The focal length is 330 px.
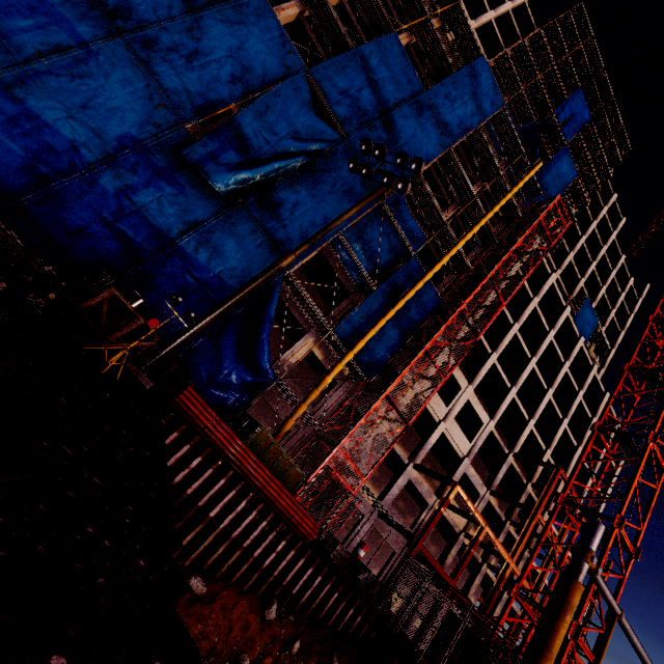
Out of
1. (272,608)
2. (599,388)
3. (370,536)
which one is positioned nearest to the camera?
(272,608)

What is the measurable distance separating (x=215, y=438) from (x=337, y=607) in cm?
754

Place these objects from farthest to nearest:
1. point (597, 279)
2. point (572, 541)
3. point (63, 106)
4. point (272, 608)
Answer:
point (597, 279)
point (572, 541)
point (63, 106)
point (272, 608)

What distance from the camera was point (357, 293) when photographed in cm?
2156

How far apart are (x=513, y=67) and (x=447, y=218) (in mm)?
22429

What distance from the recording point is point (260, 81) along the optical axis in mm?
17031

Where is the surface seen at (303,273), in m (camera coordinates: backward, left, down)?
(-24.33, 2.09, -4.30)

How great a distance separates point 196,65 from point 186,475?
1778cm

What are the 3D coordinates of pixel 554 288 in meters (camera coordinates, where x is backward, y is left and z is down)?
(-33.41, -22.39, -4.33)

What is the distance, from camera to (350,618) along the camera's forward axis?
11859mm

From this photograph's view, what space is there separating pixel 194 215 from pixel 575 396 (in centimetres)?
3853

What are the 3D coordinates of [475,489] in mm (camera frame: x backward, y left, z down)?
(-26875, -11632, 12724)

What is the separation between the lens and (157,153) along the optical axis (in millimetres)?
14664

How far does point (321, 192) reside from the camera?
60.7ft

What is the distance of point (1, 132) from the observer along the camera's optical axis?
12.2 m

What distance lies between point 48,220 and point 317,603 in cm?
1717

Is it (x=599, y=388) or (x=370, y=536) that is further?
(x=599, y=388)

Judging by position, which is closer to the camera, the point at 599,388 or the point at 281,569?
the point at 281,569

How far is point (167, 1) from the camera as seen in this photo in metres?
15.0

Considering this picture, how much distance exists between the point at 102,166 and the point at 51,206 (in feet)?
8.40

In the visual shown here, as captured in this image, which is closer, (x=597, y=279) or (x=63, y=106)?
(x=63, y=106)

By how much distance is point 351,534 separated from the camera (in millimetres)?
21031

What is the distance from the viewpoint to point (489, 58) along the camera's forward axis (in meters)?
38.2
